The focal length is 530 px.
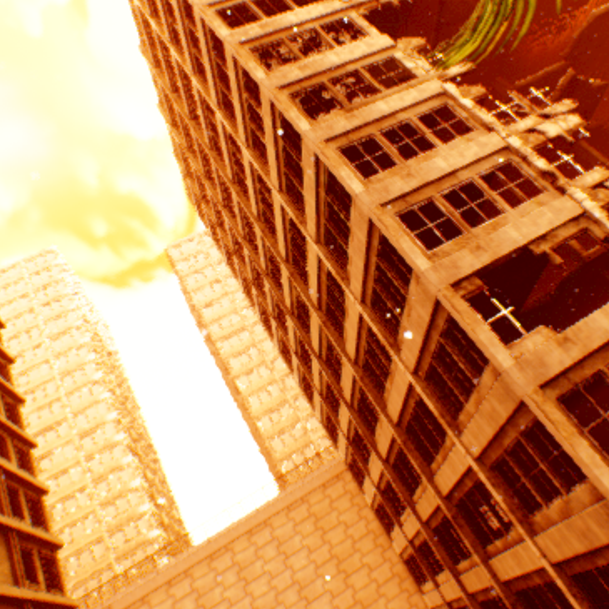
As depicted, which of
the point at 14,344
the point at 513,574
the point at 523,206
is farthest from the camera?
the point at 14,344

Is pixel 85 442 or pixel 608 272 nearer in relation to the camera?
pixel 608 272

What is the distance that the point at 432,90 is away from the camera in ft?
54.7

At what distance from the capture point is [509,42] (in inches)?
1033

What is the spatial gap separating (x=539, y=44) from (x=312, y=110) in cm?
1698

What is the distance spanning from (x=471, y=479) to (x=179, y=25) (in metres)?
22.1

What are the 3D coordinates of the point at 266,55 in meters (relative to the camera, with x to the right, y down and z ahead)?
(-1.45, -9.68, 19.66)

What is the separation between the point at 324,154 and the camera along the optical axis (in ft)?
50.4

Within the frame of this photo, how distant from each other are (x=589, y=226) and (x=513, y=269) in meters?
2.40

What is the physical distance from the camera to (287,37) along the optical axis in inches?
737

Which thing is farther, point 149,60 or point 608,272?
point 149,60

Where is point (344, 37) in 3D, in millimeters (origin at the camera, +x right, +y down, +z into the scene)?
(1679, -11062, 20776)

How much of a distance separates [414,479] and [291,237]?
11645mm

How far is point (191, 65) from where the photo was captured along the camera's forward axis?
81.5ft

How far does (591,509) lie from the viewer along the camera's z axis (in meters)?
11.4

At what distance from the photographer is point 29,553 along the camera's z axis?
26626 millimetres

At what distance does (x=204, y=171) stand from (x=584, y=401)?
84.2ft

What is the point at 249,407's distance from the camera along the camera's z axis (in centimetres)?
6864

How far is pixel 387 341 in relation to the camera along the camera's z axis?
58.1 ft

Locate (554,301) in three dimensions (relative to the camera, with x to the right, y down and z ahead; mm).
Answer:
(10108, -269, 21303)

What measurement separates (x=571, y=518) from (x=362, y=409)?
49.2ft

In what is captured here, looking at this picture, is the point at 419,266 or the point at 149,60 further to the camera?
the point at 149,60

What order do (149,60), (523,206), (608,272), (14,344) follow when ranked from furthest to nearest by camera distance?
(14,344) → (149,60) → (608,272) → (523,206)
